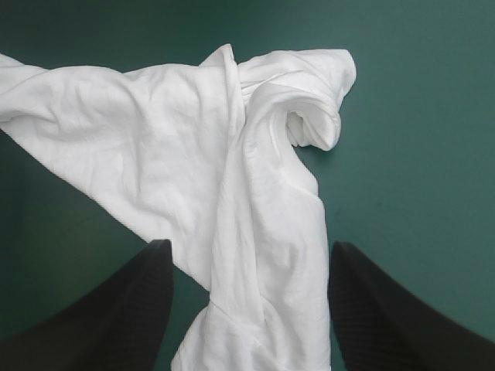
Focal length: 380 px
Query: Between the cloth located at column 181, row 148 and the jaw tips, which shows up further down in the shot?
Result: the jaw tips
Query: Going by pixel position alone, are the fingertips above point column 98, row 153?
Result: no
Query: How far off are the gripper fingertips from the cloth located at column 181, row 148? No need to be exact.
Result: 10 inches
